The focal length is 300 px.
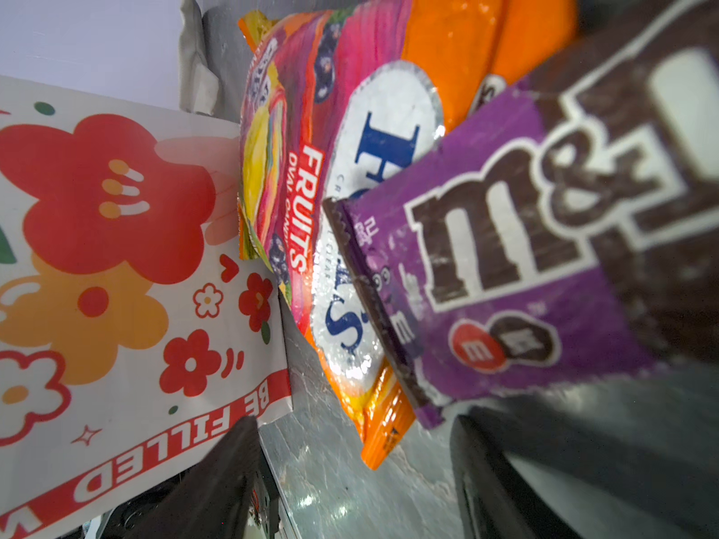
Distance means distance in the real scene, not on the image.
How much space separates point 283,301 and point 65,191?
130mm

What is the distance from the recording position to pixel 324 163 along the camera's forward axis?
0.097 metres

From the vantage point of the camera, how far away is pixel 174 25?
466mm

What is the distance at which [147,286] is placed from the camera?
0.515 ft

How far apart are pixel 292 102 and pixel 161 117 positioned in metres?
0.111

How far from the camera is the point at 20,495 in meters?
0.125

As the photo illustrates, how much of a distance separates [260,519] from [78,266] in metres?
0.331

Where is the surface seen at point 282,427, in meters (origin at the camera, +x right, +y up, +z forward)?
(-0.068, -0.130, 0.270)

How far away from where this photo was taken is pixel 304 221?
110 millimetres

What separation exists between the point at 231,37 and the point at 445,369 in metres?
0.341

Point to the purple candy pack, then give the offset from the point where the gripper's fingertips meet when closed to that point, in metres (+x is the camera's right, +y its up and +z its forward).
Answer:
(525, 280), offset (0.029, 0.046, -0.047)

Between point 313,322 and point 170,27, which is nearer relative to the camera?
point 313,322

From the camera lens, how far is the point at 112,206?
14.9 cm

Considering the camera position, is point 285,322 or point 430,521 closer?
point 430,521

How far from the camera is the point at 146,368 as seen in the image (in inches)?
6.11

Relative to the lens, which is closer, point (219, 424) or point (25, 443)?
point (25, 443)

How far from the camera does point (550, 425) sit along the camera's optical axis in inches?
2.96

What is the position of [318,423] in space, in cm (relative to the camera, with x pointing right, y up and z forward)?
(-2.7, -9.4, 20.1)
